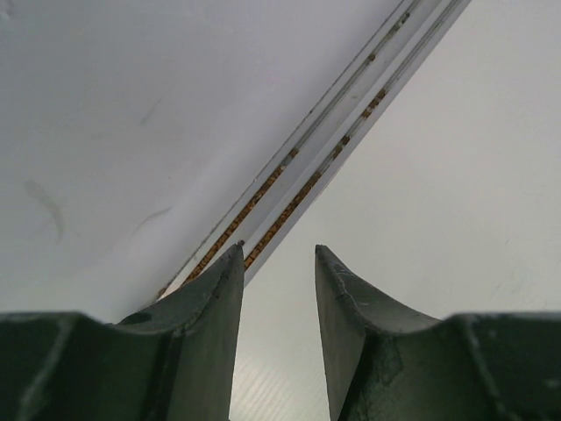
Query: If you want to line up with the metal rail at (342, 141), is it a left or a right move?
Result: right
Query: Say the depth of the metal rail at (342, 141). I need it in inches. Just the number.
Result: 15.0
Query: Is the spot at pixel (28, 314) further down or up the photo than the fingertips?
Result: down
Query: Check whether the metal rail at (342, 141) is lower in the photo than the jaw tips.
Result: no
